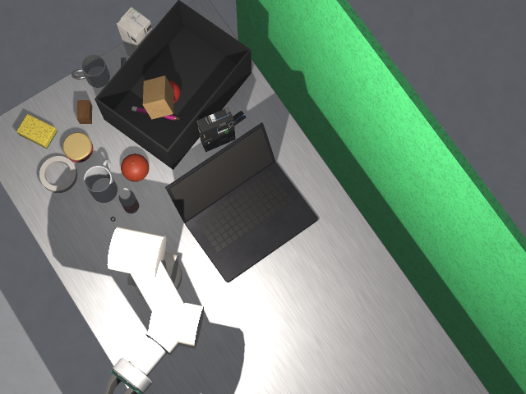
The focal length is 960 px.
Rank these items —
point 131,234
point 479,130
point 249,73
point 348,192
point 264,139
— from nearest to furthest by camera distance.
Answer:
point 131,234, point 264,139, point 249,73, point 348,192, point 479,130

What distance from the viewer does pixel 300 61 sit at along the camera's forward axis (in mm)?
2857

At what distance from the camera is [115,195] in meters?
2.759

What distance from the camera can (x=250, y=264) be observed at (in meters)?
2.700

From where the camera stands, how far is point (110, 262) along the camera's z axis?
226.0 centimetres

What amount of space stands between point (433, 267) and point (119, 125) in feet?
3.326

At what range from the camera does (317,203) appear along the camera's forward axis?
2759 millimetres

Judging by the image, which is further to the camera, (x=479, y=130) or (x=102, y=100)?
(x=479, y=130)

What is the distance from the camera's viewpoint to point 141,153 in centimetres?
279.8

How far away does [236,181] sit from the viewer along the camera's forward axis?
273.3cm

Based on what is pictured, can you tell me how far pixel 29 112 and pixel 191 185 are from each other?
0.581 metres

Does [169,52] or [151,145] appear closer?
[151,145]

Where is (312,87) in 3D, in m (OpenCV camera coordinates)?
(0.151, -0.333, 2.902)

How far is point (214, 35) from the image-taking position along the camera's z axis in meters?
2.782

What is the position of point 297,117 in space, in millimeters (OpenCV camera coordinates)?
(120, -273, 3295)

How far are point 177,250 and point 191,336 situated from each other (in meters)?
0.454

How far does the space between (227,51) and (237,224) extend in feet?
1.708
